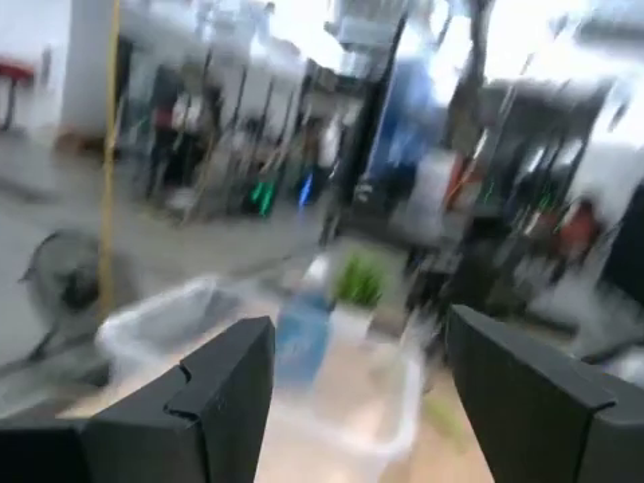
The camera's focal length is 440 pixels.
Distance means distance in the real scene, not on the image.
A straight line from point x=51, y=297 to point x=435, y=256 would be 179 centimeters long.
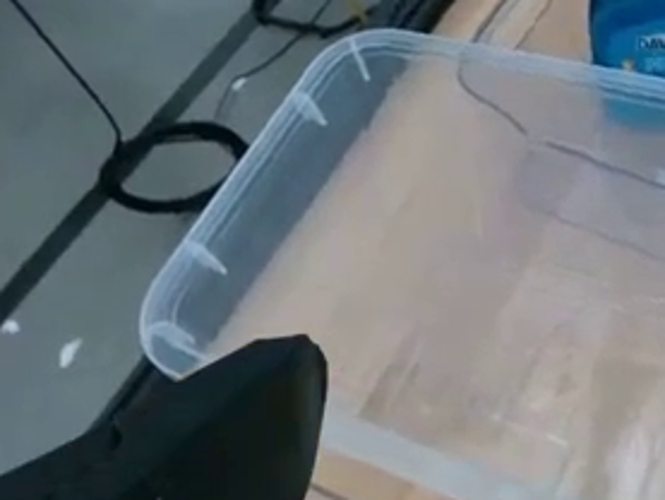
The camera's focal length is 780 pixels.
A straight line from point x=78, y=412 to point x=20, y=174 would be 73 centimeters long.
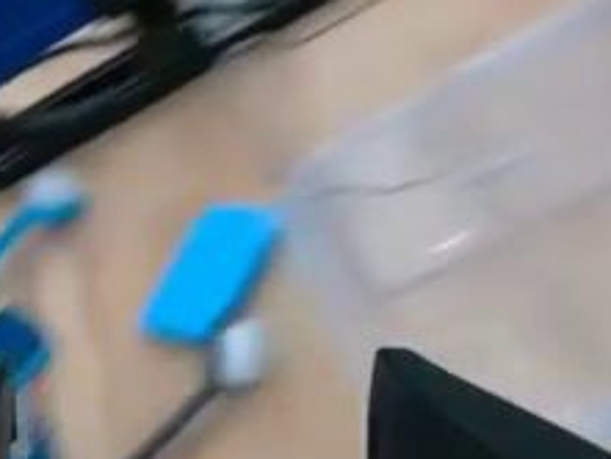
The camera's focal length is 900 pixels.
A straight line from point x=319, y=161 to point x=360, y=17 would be 16 centimeters long.
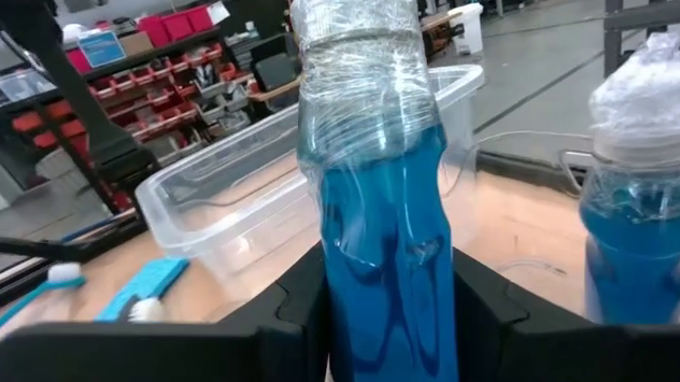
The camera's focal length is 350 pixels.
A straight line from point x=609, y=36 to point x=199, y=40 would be 255 centimeters long.
